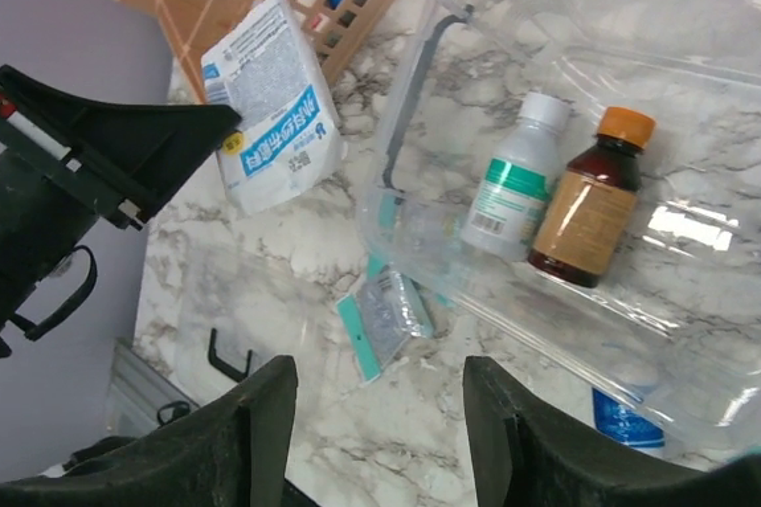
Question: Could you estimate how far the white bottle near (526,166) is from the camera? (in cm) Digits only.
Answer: 31.0

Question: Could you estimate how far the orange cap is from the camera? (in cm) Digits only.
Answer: 28.1

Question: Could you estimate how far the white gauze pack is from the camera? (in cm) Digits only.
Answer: 31.6

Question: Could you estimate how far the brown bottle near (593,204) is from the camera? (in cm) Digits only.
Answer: 28.5

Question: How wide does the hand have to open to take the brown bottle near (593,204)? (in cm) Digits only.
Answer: 4.2

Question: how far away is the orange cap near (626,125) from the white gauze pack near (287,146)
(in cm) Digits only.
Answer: 19.4

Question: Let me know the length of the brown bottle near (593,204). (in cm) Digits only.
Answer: 9.7

